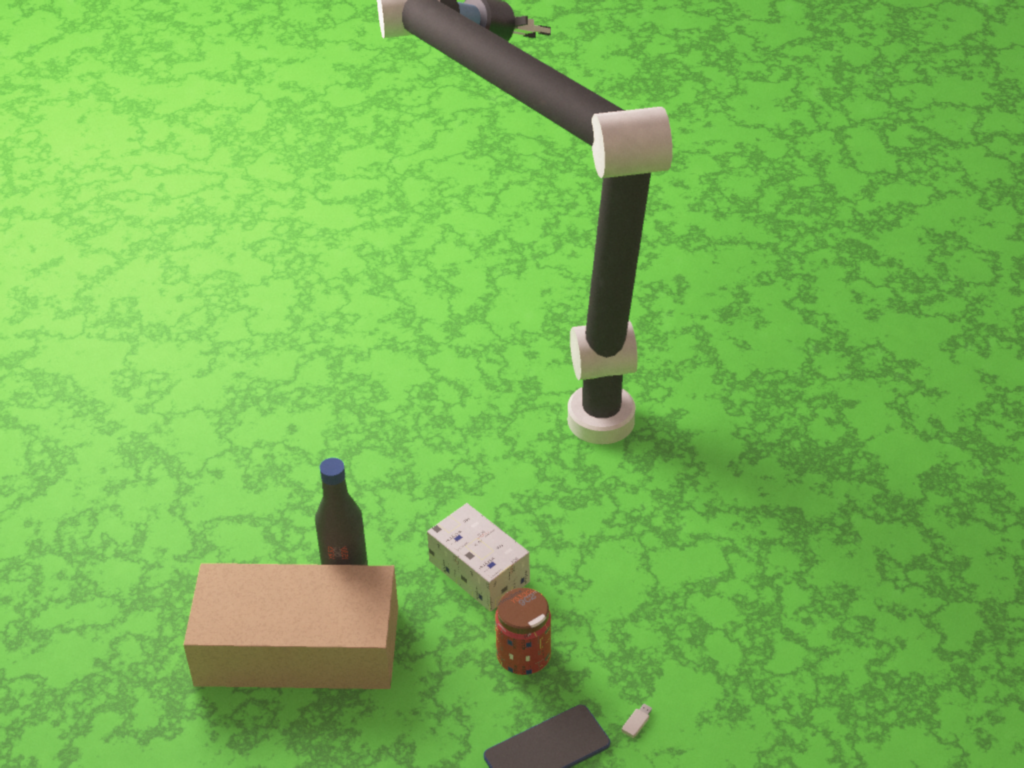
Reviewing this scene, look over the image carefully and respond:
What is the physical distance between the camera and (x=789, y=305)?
2536 mm

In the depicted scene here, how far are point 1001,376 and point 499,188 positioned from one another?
877mm

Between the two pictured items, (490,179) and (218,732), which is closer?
(218,732)

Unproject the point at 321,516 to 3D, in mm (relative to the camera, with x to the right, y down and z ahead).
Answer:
(-236, 164, 2030)

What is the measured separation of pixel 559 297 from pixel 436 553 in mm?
569

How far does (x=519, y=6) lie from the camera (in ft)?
10.40

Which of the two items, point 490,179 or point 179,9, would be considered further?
point 179,9

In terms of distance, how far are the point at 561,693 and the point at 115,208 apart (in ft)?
3.99

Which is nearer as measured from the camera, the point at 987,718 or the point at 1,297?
the point at 987,718

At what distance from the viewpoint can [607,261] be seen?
205.1cm

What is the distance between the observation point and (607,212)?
1.98m

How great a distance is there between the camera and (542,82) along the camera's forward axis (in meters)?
1.98

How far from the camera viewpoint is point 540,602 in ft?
6.57

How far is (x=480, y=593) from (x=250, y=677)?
0.31 metres

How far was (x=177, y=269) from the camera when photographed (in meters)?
2.62

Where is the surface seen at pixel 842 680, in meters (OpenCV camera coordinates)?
(0.410, 0.368, 2.033)

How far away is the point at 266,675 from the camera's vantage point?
2.02 metres
